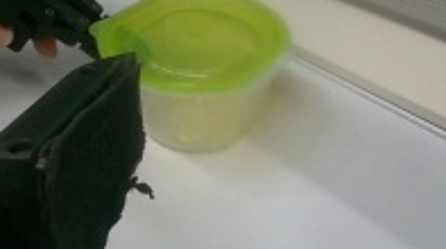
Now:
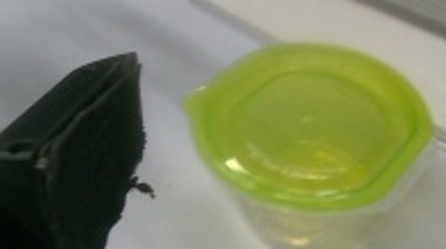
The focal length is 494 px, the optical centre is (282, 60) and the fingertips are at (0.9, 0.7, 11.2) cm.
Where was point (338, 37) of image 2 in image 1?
[311, 26]
